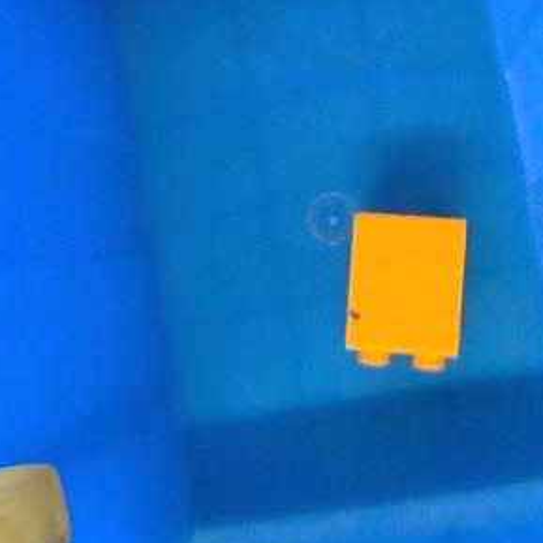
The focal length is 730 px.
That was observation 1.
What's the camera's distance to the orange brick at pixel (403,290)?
About 8.0 inches

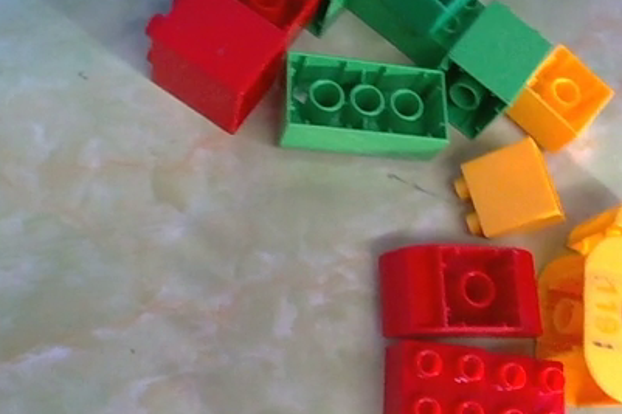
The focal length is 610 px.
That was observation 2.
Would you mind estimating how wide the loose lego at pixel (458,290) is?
About 1.3 inches

